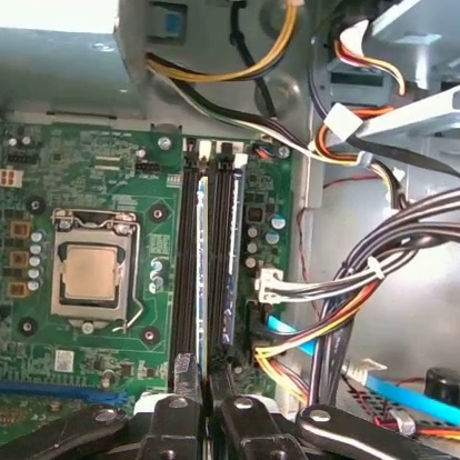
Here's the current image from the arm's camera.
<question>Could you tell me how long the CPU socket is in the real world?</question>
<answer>Around 7.1 cm.</answer>
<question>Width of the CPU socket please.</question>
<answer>Around 4.9 cm.</answer>
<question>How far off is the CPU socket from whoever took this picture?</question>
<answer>Around 26.5 cm.</answer>
